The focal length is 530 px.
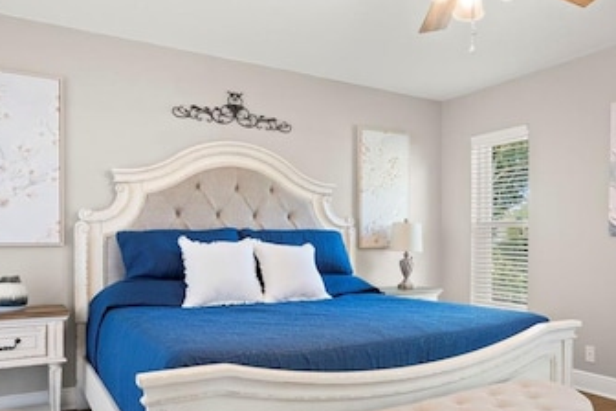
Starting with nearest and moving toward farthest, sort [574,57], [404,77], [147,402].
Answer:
[147,402]
[574,57]
[404,77]

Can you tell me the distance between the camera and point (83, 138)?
12.4 feet

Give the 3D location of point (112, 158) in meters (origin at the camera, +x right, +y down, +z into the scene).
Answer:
(-1.28, -0.30, 3.85)

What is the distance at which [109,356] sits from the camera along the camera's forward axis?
263 cm

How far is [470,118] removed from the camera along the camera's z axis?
15.9 feet

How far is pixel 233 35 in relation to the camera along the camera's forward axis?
3.73 meters

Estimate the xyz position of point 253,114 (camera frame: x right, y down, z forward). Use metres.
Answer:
(-0.39, -0.70, 4.31)

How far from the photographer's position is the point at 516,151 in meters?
4.38

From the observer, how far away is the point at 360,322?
240cm

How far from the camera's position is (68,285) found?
3.68 m

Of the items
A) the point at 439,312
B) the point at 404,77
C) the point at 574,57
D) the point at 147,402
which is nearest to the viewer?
the point at 147,402

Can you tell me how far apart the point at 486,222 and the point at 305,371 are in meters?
3.25

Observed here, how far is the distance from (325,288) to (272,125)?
147 cm

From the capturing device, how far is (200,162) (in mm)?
4015

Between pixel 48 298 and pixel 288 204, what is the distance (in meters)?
1.73

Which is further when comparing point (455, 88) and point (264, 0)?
point (455, 88)

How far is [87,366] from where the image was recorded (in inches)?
135

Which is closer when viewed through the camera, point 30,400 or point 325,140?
point 30,400

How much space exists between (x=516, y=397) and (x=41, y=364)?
267cm

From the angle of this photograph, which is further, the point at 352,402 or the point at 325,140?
the point at 325,140

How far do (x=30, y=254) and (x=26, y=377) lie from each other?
2.48ft

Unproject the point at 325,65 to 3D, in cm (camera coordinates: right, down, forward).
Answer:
(16, -108, 424)

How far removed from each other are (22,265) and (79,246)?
33 cm
